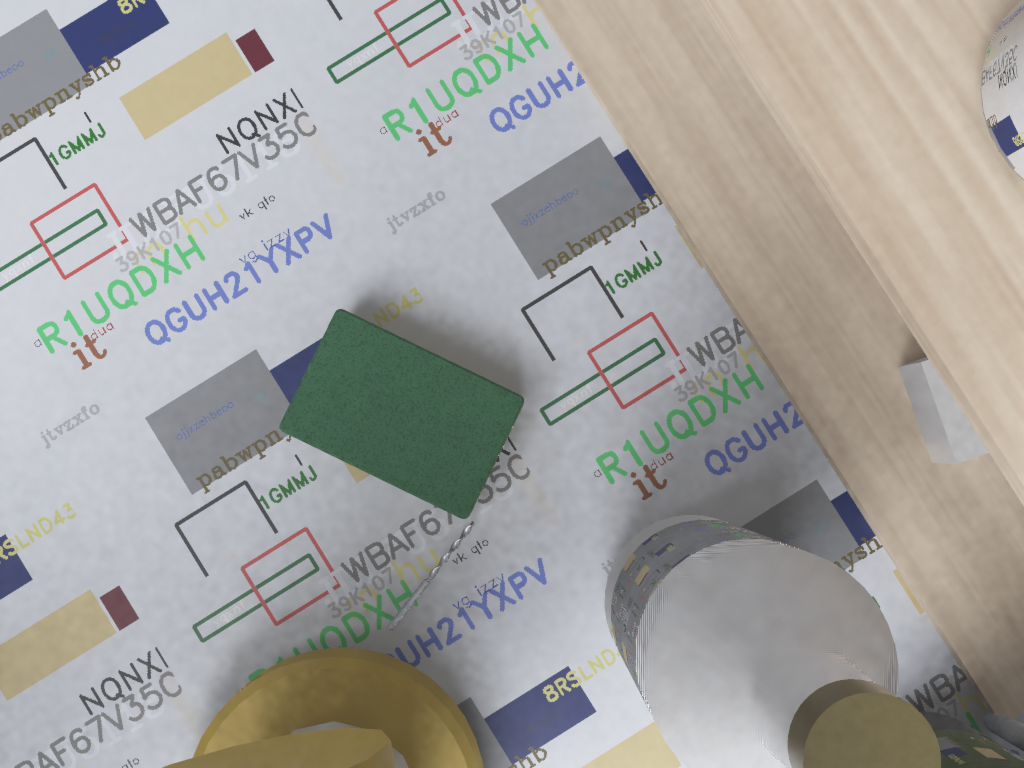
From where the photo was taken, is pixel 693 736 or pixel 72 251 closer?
pixel 693 736

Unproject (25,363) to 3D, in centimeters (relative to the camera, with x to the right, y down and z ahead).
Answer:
(-21.3, -0.9, 60.5)

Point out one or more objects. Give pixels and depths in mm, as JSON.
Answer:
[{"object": "sponge", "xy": [402, 413], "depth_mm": 571}]

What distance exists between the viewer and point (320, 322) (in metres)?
0.605

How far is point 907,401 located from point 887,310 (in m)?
0.040

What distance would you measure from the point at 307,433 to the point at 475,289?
0.325 ft

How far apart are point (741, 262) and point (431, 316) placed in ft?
0.448

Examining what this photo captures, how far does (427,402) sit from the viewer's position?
57.1 cm

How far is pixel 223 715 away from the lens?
0.565 metres

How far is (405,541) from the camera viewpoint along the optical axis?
601 mm

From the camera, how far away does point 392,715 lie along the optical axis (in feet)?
1.848

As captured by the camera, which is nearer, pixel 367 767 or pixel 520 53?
pixel 367 767

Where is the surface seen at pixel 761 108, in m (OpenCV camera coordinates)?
(0.108, -0.120, 0.599)

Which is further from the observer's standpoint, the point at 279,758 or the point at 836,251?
the point at 836,251

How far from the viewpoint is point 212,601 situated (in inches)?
23.63

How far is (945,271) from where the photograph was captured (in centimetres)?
38.2

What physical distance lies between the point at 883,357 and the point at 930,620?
0.116m

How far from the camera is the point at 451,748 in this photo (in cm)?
56.3
